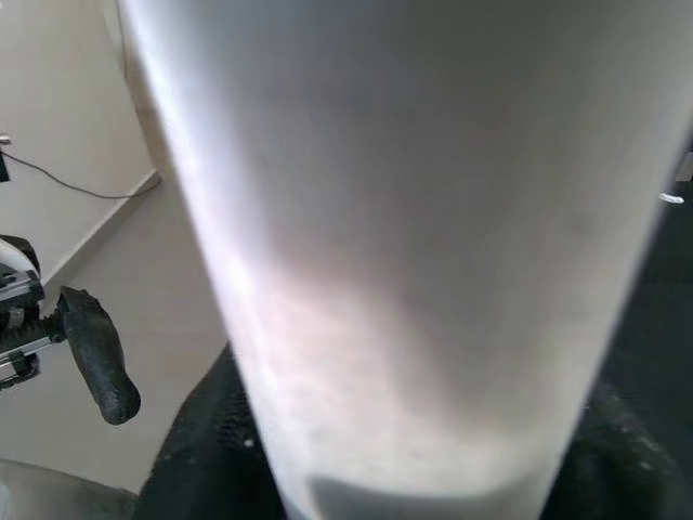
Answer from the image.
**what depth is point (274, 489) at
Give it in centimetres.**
Approx. 6.2cm

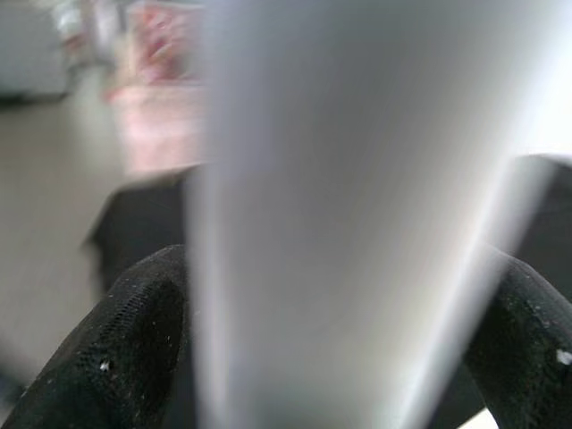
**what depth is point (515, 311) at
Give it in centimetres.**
Approx. 6.6cm

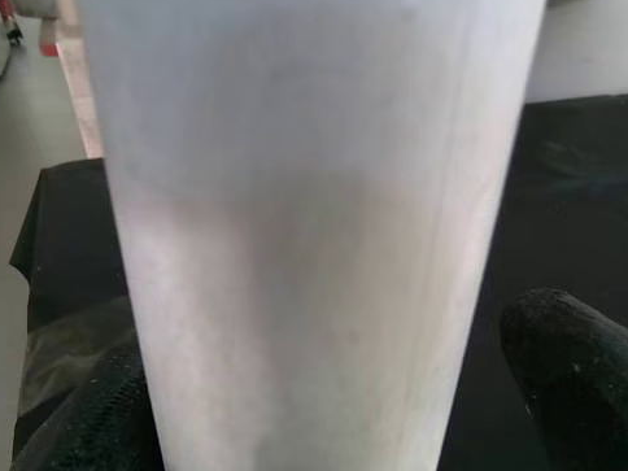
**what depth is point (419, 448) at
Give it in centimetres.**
Approx. 6.3cm

